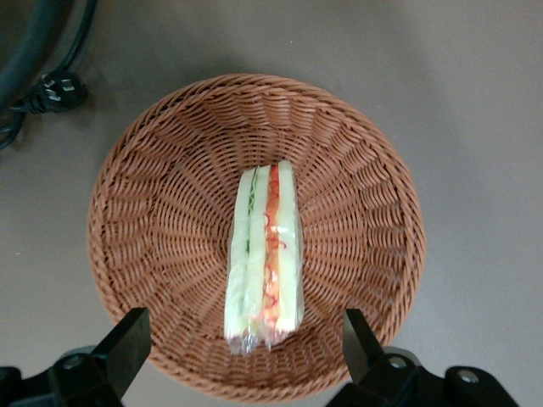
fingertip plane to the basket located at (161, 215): 16.9 centimeters
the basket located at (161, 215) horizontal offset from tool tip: 9.8 centimeters left
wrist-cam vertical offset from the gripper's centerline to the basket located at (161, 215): 1.7 centimeters up
